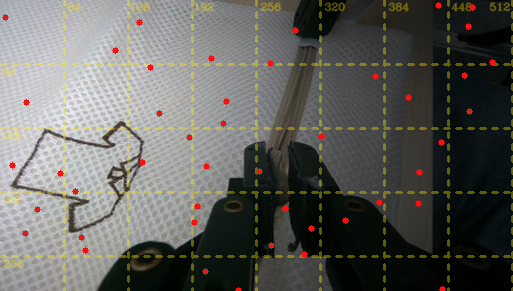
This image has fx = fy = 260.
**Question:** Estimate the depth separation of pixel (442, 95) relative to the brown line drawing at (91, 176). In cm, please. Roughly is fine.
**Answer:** 9

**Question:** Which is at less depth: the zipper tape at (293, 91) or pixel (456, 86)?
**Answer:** zipper tape at (293, 91)

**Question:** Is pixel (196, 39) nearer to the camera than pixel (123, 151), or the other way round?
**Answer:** pixel (123, 151)

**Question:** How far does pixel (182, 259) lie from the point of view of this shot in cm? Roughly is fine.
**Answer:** 6

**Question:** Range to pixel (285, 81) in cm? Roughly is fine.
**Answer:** 17

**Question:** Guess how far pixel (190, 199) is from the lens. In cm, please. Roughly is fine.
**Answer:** 14

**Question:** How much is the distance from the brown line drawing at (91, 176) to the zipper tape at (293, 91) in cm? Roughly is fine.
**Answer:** 13

